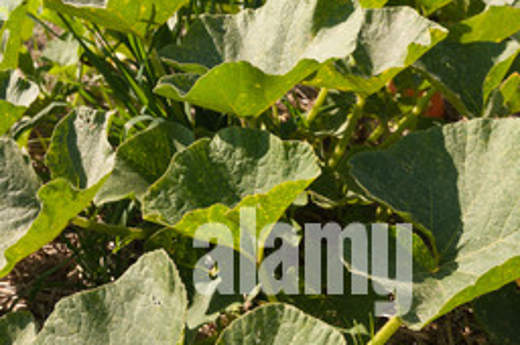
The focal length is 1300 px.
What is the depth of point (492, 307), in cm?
160.4
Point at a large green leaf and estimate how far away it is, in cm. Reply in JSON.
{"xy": [261, 49], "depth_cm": 164.5}
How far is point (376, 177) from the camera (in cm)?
155.4
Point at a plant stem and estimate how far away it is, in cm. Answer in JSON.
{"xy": [346, 132], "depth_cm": 174.4}
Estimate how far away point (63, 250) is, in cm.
185.2
